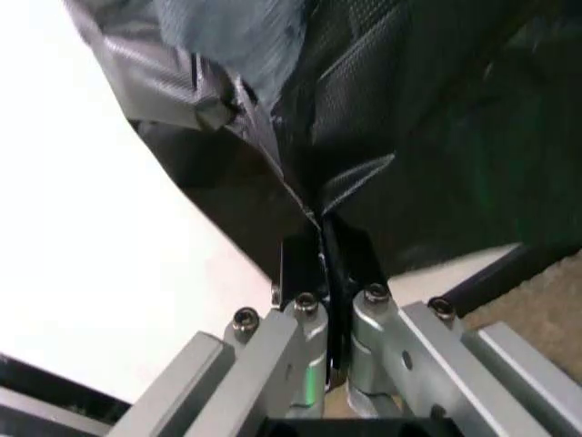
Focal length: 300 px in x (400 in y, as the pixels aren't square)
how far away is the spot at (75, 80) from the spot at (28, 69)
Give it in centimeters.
Roughly 4.6cm.

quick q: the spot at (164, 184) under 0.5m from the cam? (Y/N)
Y

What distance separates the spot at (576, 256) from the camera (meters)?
0.386m.

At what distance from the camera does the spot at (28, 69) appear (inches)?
It's 11.9in away.

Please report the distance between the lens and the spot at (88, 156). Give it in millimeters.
It's roughly 353mm from the lens.

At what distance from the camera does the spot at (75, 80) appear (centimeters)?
It's roughly 30.6cm from the lens.

